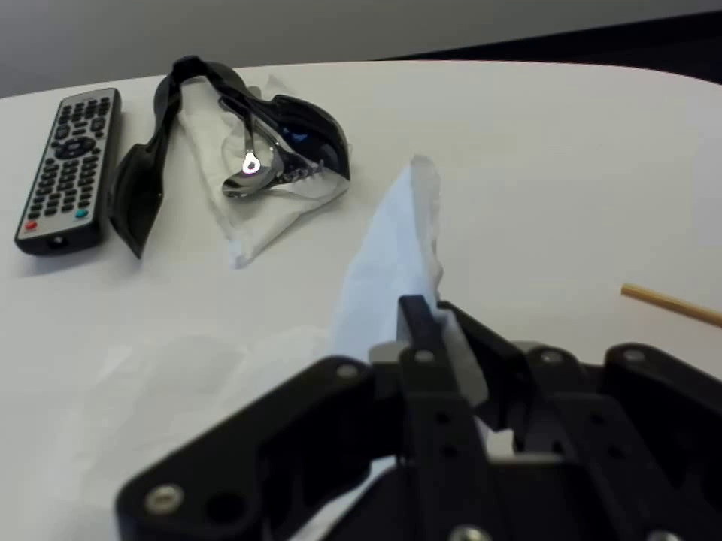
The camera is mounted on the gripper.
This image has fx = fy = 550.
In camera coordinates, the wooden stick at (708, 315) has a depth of 26.2 centimetres.
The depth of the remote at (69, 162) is 38.2 centimetres.
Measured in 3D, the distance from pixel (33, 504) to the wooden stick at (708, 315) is 30.5 centimetres.
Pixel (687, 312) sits 26.6 centimetres from the camera.
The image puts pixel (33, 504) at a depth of 21.9 centimetres.
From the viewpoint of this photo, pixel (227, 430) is 9.9 centimetres away.
